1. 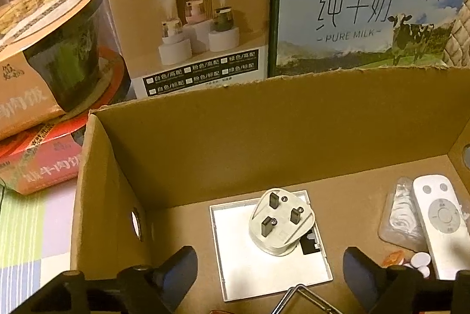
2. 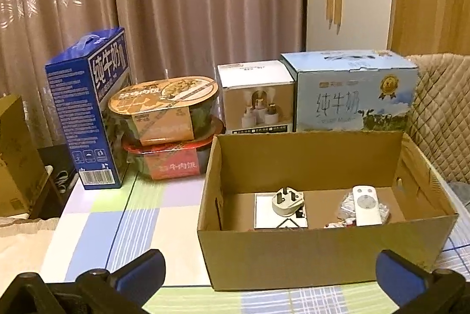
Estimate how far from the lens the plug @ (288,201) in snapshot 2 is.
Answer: around 543 mm
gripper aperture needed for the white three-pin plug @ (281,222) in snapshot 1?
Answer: around 53 mm
